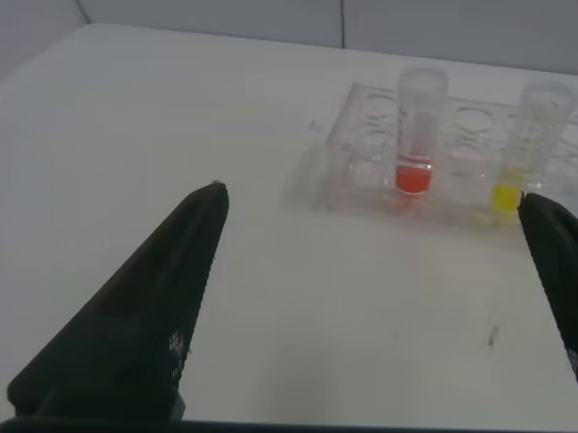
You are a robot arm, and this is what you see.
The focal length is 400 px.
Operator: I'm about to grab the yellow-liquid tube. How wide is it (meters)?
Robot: 0.028 m
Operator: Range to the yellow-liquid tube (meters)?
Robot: 0.256 m
